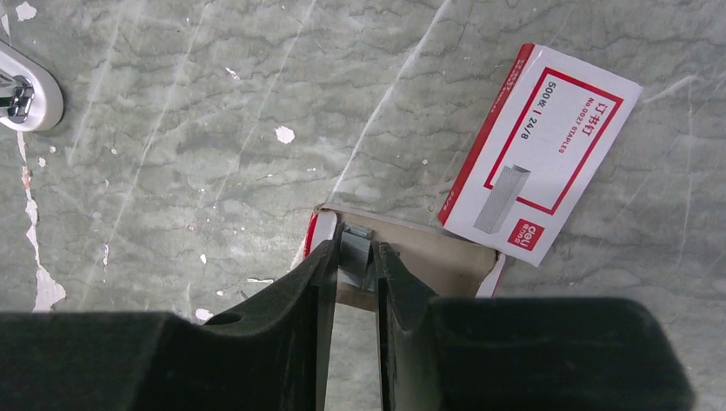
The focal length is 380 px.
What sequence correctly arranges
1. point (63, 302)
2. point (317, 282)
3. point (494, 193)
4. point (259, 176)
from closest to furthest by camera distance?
point (317, 282)
point (494, 193)
point (259, 176)
point (63, 302)

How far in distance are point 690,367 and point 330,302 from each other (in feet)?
0.500

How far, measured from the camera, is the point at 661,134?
0.129 m

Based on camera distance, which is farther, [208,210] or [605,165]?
[208,210]

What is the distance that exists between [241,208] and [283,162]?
0.091 ft

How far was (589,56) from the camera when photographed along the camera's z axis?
4.95 inches

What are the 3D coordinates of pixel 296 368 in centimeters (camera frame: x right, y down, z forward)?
(-1.3, 3.1, 7.1)

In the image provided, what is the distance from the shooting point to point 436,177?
0.144 meters

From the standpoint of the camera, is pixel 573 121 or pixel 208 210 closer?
pixel 573 121

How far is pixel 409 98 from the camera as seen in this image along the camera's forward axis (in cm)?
13.8

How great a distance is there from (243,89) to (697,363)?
21.4cm

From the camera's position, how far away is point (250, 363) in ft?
0.160

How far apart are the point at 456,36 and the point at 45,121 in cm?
16.3

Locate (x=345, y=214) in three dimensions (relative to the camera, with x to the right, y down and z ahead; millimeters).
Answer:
(-7, 3, 151)

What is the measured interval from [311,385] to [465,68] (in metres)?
0.112

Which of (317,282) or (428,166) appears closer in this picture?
(317,282)

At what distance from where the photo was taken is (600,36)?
0.124 metres

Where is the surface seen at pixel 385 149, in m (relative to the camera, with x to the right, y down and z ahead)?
(0.009, -0.022, 0.144)

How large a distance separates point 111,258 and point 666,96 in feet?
0.769

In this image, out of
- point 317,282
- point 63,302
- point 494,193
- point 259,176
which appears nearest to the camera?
point 317,282

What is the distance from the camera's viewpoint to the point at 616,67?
125 millimetres

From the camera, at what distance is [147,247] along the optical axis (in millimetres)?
171

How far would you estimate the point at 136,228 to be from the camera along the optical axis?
0.169 metres
